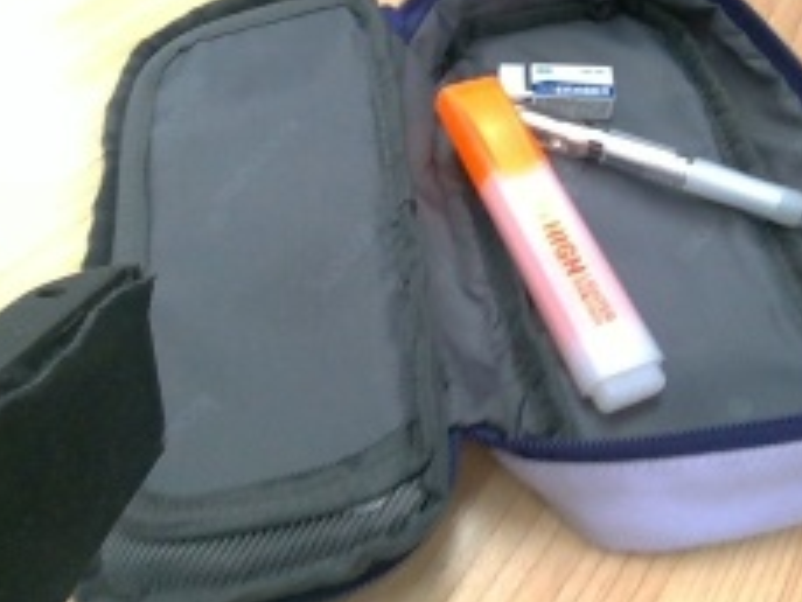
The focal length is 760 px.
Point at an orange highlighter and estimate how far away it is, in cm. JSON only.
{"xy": [604, 341], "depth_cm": 21.3}
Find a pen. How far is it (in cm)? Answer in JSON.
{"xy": [649, 159], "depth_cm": 25.8}
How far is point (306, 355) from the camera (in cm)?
20.2
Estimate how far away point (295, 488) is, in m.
0.18
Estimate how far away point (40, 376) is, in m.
0.07
